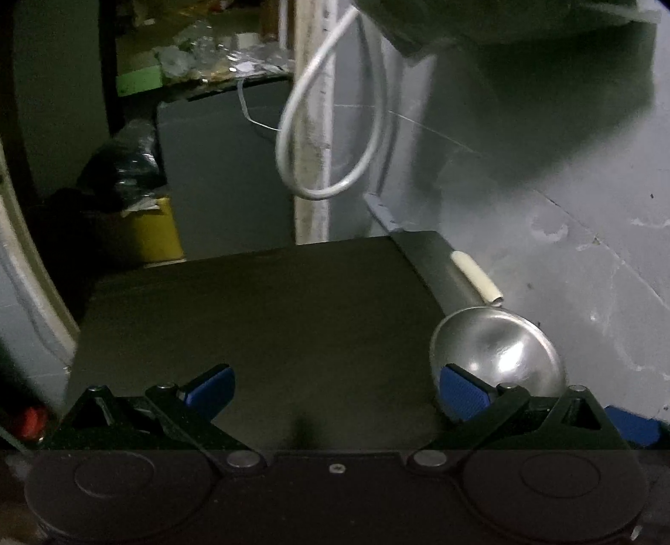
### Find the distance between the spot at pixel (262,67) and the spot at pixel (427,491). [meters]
1.13 m

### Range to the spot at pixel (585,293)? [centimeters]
22 cm

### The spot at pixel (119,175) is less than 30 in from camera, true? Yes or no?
no

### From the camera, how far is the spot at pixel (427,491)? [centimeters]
5 cm

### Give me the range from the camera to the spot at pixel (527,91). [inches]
9 in

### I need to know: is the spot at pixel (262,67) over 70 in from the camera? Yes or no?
no

